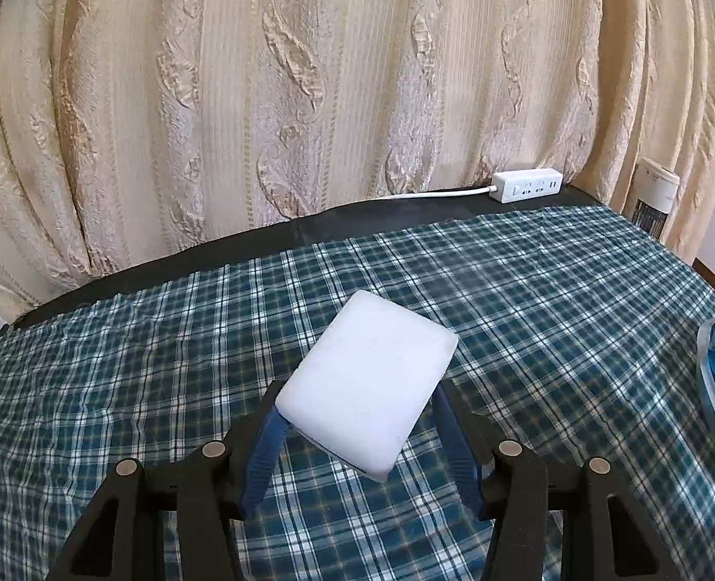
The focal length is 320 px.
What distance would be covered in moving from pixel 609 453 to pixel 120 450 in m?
0.37

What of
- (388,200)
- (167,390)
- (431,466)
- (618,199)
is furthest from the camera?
(618,199)

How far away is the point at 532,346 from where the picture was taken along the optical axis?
0.24 m

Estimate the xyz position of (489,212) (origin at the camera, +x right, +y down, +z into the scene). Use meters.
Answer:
(0.198, -0.119, 0.438)

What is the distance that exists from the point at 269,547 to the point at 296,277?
0.25 m

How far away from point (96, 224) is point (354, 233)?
0.35 m

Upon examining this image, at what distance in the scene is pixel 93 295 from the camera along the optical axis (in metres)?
0.32

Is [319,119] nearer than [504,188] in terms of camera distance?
Yes

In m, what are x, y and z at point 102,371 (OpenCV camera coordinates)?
(-0.253, 0.076, 0.232)

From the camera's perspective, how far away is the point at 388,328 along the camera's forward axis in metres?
0.12

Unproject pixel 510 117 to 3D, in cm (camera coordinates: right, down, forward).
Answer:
(24.4, -28.3, 41.5)

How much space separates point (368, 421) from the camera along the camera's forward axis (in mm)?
93

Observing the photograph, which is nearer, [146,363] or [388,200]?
[146,363]

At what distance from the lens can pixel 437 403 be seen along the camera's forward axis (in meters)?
0.10

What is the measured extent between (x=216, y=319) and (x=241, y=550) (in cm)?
20.9

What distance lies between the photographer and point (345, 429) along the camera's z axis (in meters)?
0.09

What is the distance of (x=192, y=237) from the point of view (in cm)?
37.8

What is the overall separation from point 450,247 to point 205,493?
1.165 feet

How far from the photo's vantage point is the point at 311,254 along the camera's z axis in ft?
1.18

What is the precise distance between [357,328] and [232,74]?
1.076 feet

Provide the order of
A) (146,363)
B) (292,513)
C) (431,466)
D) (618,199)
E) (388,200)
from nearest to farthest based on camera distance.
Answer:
(292,513), (431,466), (146,363), (388,200), (618,199)

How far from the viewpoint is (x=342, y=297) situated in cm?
29.9

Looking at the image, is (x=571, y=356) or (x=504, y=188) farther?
(x=504, y=188)
